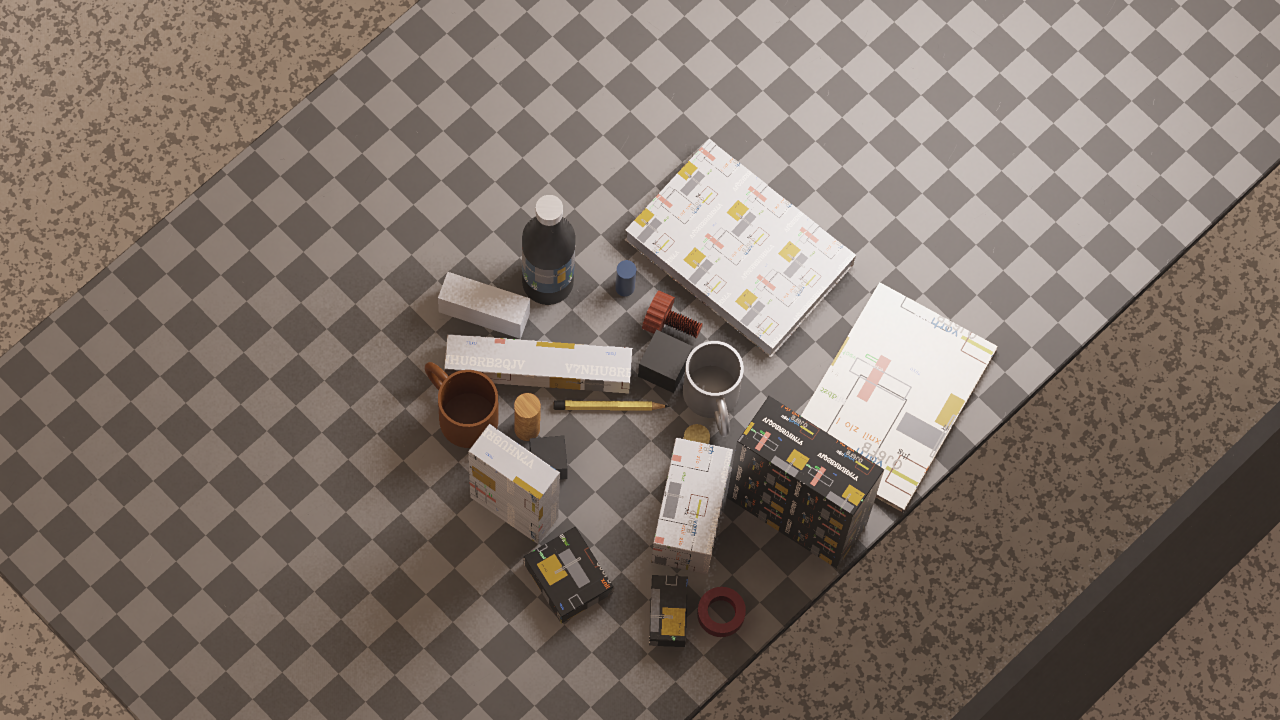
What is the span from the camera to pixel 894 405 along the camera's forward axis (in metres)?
4.090

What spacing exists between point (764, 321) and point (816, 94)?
1.007 feet

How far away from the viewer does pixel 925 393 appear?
4096 mm

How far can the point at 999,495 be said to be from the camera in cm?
479.4

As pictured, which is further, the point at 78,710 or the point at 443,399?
the point at 78,710

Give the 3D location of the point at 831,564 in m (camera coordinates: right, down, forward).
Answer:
(0.216, 0.231, 4.036)

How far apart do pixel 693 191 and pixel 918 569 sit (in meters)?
0.831

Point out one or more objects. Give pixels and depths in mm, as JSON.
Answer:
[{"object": "book", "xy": [899, 388], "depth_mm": 4097}, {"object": "cylinder", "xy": [527, 416], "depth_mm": 3998}]

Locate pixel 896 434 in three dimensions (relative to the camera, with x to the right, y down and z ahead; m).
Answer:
(0.293, 0.085, 4.079)

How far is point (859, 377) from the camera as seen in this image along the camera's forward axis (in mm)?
4100

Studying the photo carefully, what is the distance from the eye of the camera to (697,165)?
4.159 metres

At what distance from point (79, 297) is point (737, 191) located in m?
0.769

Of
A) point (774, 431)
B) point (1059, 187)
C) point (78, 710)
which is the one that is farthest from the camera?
point (78, 710)

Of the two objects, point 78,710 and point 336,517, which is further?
point 78,710

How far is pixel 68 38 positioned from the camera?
16.302 ft

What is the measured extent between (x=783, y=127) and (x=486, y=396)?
487 millimetres

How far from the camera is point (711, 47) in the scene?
4.244m

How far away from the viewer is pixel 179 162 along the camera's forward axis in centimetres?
491.4
